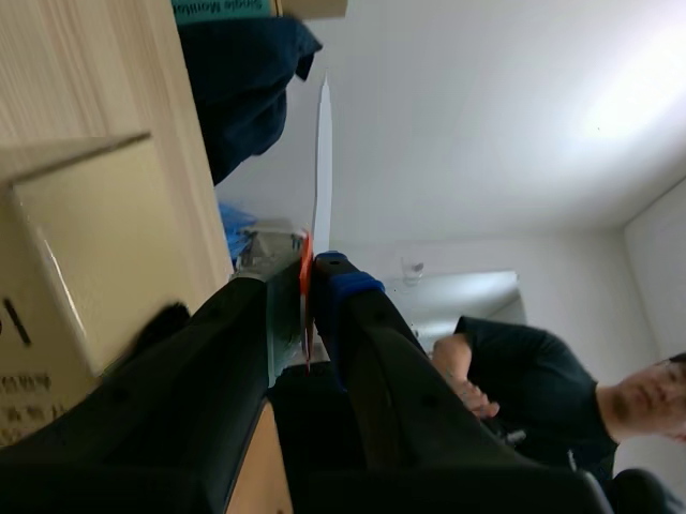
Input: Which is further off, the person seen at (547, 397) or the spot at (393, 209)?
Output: Looks like the spot at (393, 209).
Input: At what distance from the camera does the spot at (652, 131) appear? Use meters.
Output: Maybe 1.636 meters.
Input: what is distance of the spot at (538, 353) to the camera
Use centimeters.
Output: I'd estimate 96.6 centimeters.
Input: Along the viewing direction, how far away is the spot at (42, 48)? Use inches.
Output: Roughly 11.1 inches.
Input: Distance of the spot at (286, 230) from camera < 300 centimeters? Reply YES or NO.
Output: YES.
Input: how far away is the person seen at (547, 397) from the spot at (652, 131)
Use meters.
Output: Looks like 1.316 meters.
